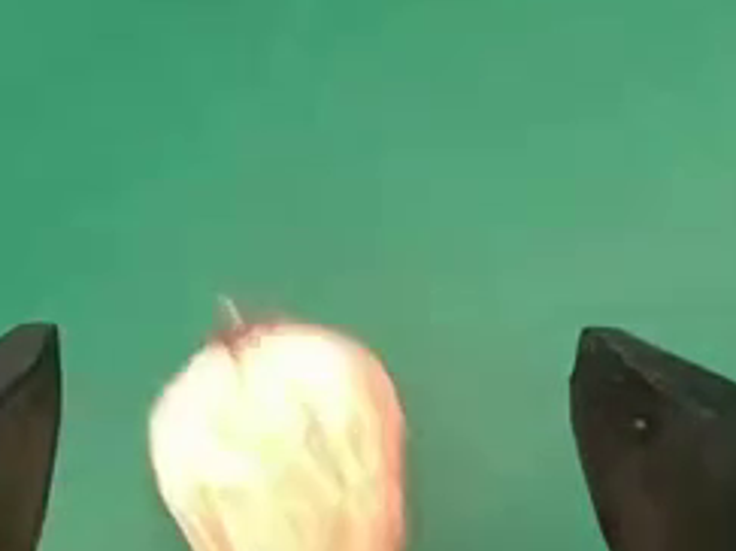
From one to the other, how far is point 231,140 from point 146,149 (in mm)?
17

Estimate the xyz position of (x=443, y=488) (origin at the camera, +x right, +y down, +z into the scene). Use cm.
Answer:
(1.2, 3.6, 17.2)

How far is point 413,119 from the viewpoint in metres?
0.198

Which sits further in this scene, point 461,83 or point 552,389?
point 461,83

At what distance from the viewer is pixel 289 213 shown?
7.47 inches

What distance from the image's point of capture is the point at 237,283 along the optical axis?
18.4cm

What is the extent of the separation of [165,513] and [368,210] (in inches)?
2.65

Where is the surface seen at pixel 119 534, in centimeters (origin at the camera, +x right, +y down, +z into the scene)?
(-4.3, 4.4, 16.7)

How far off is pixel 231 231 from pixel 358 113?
0.117ft

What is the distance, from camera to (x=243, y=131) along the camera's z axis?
7.72 inches

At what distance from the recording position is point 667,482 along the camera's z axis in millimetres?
86

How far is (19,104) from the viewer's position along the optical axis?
0.197 m

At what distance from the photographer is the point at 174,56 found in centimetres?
20.3

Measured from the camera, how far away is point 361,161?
0.638ft

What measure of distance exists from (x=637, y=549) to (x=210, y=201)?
0.120 metres

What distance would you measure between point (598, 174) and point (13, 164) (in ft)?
0.378

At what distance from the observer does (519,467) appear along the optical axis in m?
0.174

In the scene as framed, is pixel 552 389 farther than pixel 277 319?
No

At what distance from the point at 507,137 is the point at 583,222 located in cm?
2.2

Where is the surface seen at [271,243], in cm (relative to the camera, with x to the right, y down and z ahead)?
(-1.9, -0.6, 18.7)
